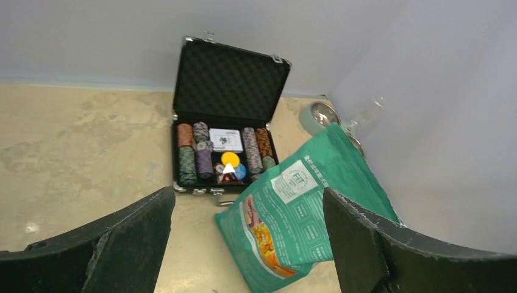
the bag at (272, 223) horizontal offset from tool tip	1.0 in to the right
the bag forward offset from the jaw tips along the tool axis	5.4 in
